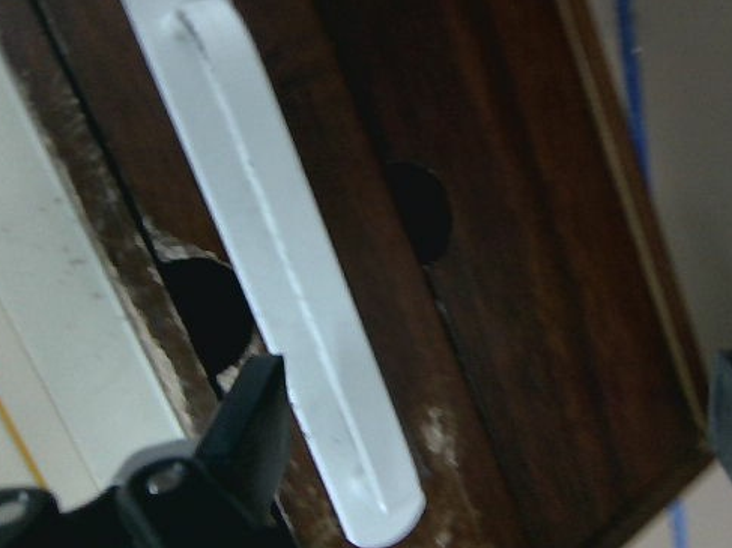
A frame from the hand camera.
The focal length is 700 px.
**Question:** how much do we translate the arm in the plane normal to the approach direction to target the handle at pixel column 196, row 39
**Answer:** Slide 79 millimetres to the left and 70 millimetres up.

**Question:** In gripper-forward terms, how far away is the handle at pixel column 196, row 39 from the tips?
**Answer:** It's 42 millimetres.

